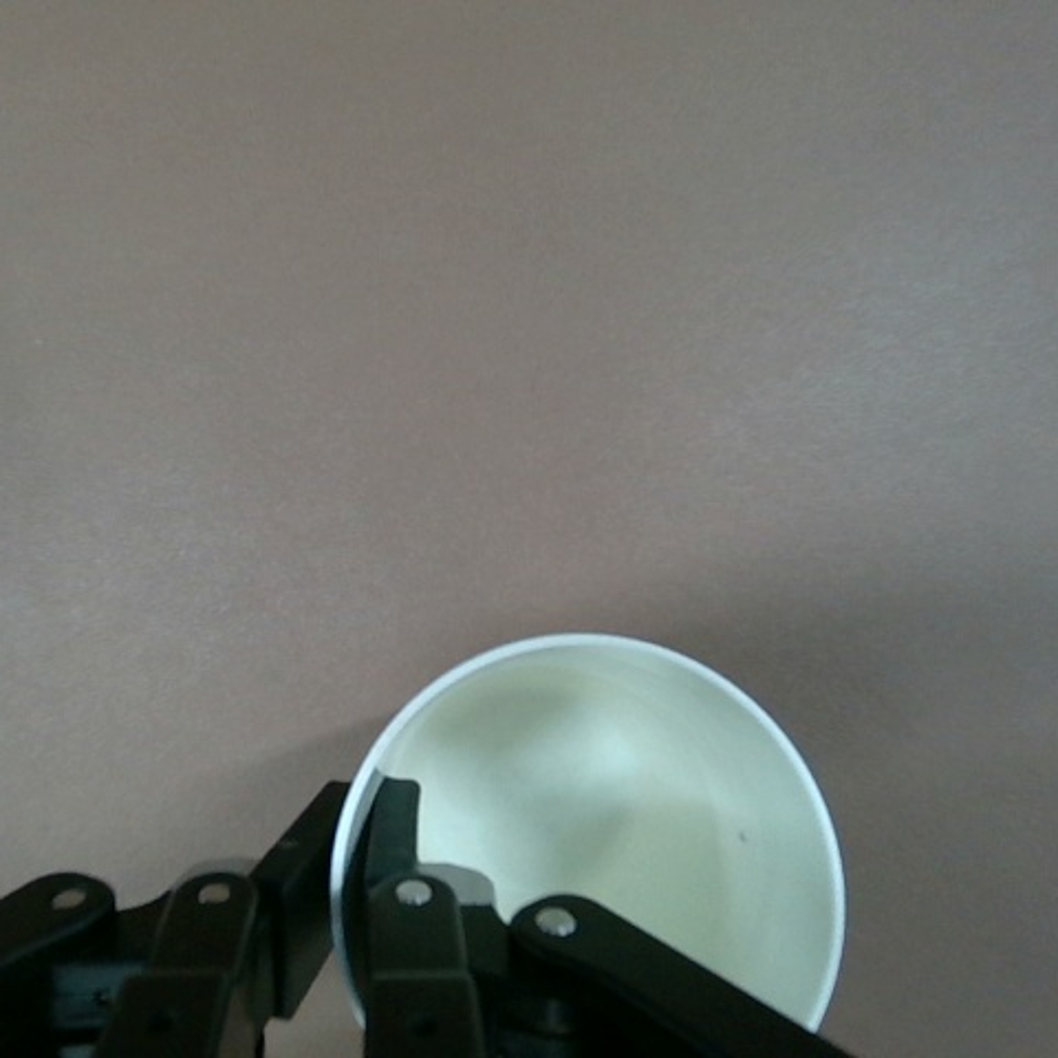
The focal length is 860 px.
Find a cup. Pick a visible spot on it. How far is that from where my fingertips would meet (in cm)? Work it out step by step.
Where the fingertips would meet: at (359, 861), depth ≈ 16.4 cm
Cup: at (598, 770), depth ≈ 19.4 cm
Forward = object depth − fingertip depth = 19.4 − 16.4 = 3.0 cm
Right of the fingertips ≈ 5.3 cm
Down from the fingertips ≈ -1.0 cm
Distance = √(forward² + right² + down²) = √(3.0² + 5.3² + (-1.0)²) = 6.2 cm
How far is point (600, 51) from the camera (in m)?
0.233
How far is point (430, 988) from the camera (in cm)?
9.2
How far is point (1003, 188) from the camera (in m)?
0.223
